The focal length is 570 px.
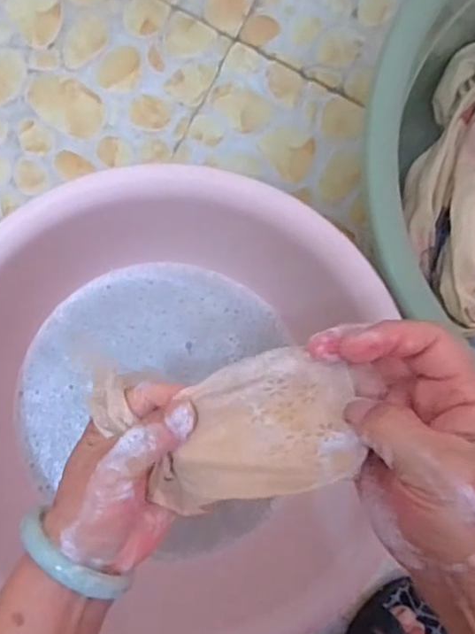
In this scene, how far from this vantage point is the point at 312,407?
289 millimetres

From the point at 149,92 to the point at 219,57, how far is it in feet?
0.258

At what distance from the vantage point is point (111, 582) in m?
0.297

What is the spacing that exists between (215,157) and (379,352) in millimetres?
391

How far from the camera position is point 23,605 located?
0.279 m

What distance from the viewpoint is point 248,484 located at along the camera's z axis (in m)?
0.292

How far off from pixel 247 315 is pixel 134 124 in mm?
228

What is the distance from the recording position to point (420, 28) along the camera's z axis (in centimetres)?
47.3

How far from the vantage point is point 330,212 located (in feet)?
2.081

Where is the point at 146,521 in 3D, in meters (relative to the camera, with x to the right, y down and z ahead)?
(-0.055, 0.123, 0.320)

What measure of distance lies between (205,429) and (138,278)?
0.307m

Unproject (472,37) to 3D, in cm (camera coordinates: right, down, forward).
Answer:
(20.0, -23.6, 58.7)

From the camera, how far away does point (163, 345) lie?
56.9cm

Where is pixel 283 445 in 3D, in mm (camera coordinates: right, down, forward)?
(21, 69, 289)

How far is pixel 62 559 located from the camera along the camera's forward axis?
11.31 inches

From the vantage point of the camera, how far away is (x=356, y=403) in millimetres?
295

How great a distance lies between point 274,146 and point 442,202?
17.7 cm
